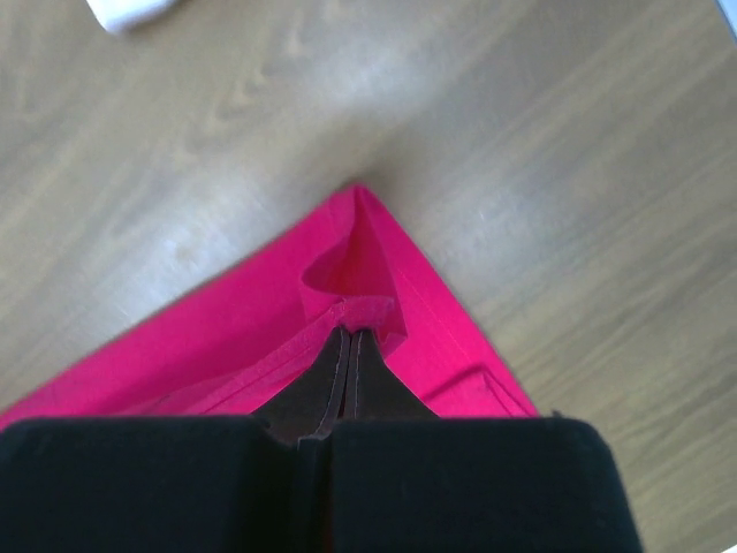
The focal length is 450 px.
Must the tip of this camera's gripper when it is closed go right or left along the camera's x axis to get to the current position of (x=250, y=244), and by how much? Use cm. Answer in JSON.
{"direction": "left", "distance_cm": 5.5}

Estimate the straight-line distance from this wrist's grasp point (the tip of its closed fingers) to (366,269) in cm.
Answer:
8.0

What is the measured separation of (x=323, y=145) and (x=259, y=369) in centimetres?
11.6

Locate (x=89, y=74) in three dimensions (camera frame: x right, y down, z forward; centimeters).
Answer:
(-12.7, -9.2, 20.1)

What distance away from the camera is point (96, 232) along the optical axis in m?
0.224

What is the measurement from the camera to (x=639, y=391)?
0.842 feet

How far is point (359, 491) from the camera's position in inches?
1.21

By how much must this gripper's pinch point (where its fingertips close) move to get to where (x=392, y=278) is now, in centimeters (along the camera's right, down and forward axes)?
(1.6, -2.0, 7.9)

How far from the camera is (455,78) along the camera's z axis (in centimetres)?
20.4

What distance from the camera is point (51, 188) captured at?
217 mm

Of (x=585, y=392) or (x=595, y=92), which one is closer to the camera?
(x=595, y=92)

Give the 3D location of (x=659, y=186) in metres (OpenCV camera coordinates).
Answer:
(0.142, -0.046, 0.220)

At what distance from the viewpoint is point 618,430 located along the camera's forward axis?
0.265m

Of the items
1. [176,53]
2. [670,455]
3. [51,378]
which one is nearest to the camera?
[176,53]

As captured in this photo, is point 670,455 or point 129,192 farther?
point 670,455

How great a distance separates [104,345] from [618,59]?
11.56 inches

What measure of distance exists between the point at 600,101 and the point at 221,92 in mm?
175

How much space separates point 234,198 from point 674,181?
21.6cm

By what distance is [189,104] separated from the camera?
20.6 centimetres

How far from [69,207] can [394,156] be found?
0.529 feet

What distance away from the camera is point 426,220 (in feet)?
0.736

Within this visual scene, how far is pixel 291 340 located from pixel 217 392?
0.169 feet

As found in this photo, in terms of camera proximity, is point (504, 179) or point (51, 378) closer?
point (504, 179)

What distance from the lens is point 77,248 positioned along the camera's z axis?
0.226m

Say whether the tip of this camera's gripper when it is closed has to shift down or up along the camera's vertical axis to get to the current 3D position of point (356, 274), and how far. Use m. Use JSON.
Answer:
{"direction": "up", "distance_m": 0.022}

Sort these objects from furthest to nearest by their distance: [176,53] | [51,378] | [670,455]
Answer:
[670,455] → [51,378] → [176,53]

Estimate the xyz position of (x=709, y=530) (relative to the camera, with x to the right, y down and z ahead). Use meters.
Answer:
(0.220, 0.163, 0.291)
